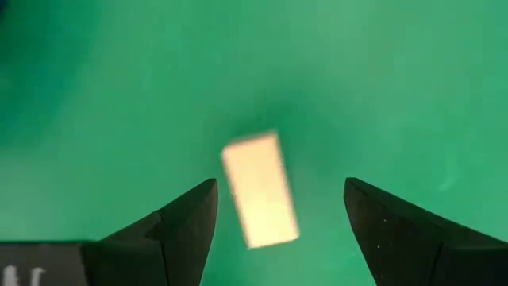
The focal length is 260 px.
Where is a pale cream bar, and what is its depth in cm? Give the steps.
Position in the image: (260, 191)
Edges: (247, 138), (272, 244)
Size in pixels = √((272 − 247)² + (244 − 138)²) = 109 px
Real size ≈ 6.3 cm
Depth = focal length × real size / size in pixels = 260 × 6.3 / 109 = 15.0 cm
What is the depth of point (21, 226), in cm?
19.1
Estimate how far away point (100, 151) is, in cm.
17.6
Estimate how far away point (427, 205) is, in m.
0.166
